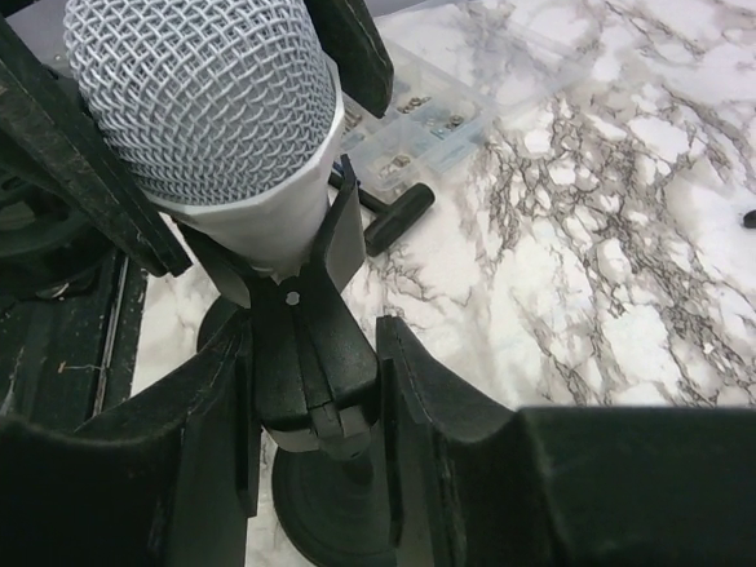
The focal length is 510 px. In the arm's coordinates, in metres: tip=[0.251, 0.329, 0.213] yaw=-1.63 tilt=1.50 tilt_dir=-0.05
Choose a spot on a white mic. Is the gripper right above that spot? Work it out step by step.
White mic: pixel (208, 83)
Going straight down, the gripper lands at: (325, 326)
Error right in the image ≈ -0.007 m
Error up in the image ≈ -0.001 m
Image right, in the arm's axes = (cos(yaw), sin(yaw)) = (cos(-1.63), sin(-1.63)) = (-0.059, -0.998)
Image up, in the arm's axes = (-sin(yaw), cos(yaw)) = (0.998, -0.059)
Move = error right × image right + error up × image up = -0.007 × (-0.059, -0.998) + (-0.001) × (0.998, -0.059) = (-0.001, 0.007) m
Target = tip + move = (0.251, 0.329) + (-0.001, 0.007) = (0.250, 0.336) m
Distance to move = √((-0.001)² + 0.007²) = 0.007 m
Lined up (within 0.02 m)? 0.007 < 0.02, so yes
